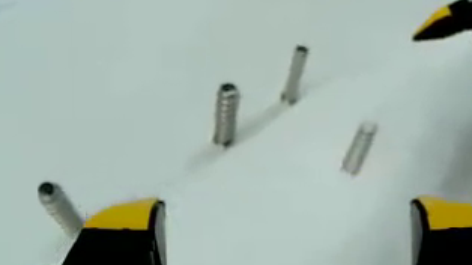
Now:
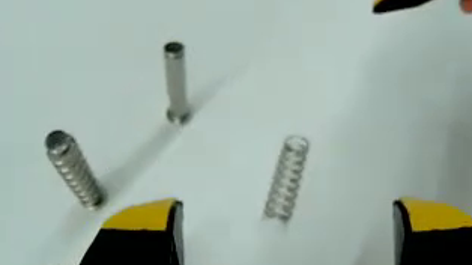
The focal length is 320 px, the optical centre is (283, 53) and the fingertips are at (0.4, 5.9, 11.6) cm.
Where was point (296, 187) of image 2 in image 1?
[364, 156]
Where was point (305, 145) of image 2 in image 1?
[374, 129]
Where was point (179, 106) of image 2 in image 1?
[291, 92]
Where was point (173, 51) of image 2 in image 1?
[301, 53]
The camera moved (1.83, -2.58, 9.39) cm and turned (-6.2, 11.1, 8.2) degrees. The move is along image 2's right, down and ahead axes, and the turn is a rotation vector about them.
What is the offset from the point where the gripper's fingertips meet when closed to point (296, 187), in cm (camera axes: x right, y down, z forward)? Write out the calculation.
Same point in image 1: (364, 156)
Lens distortion: small
Corrected for the turn = (364, 156) rotated by (6.2, -11.1, -8.2) degrees = (310, 109)
Shift in y = 109 - 187 = -78 px
Pixels from centre = 109 - 53 = 56 px
Depth = (focal length · move down - pixels from centre · move ahead) / shift = (320 · (-2.58) - 56 · 9.39) / (-78) = (-825.6 - 525.84) / (-78) = -1351.44 / (-78) = 17.3 cm
Right of the camera ≈ 0.7 cm
Down from the camera ≈ 7.7 cm
From the fingertips = (right, down, depth) - fingertips = (0.7, 7.7, 17.3) - (0.4, 5.9, 11.6) = (0.3, 1.8, 5.7) cm
If I closed now, would that point be between the fingertips? no
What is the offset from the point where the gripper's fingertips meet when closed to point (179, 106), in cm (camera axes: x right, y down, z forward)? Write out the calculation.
Same point in image 1: (291, 92)
Lens distortion: too large to triangulate
Estimated depth ≈ 18.0 cm
Right of the camera ≈ -6.1 cm
Down from the camera ≈ 3.1 cm
From the fingertips = (right, down, depth) - fingertips = (-6.1, 3.1, 18.0) - (0.4, 5.9, 11.6) = (-6.5, -2.8, 6.4) cm
If I closed now, would that point be between the fingertips? no
